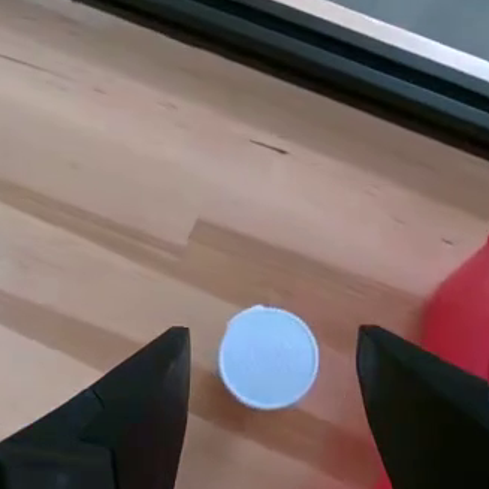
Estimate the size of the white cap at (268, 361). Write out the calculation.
Physical span ≈ 2.6 cm
Endpoints: (268, 307), (268, 408)
Span in pixels = 408 - 307 = 101 px
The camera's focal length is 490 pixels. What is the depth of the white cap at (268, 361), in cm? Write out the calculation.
Distance = focal length * physical span / span in pixels = 490 * 2.6 / 101 = 12.6 cm
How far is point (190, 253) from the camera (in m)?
0.193
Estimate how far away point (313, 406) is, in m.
0.182
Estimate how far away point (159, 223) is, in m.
0.195
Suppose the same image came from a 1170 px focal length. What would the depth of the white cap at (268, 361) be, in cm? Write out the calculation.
Distance = focal length * physical span / span in pixels = 1170 * 2.6 / 101 = 30.1 cm
